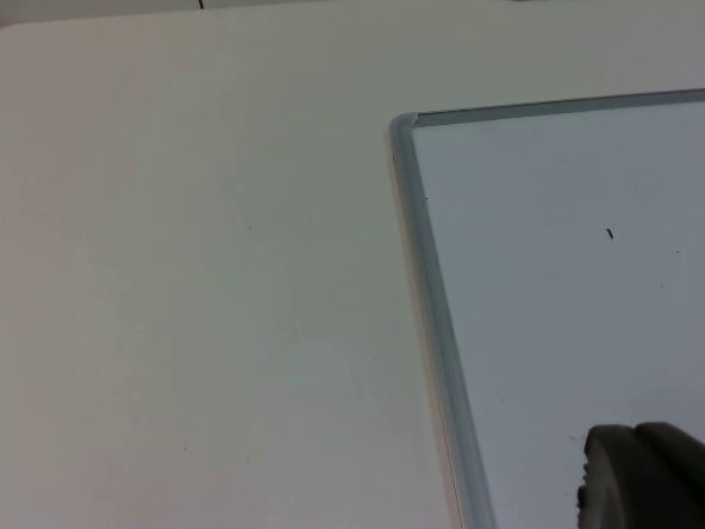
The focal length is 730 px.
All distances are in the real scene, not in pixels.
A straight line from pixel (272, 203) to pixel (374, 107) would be 5.5in long.
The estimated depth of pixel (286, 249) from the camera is 20.3in.
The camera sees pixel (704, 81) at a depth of 25.0in.
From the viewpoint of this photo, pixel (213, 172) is 22.5in away.
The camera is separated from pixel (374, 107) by 24.5in.
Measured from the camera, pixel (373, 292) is 19.2in away.
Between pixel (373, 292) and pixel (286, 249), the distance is 2.9in.
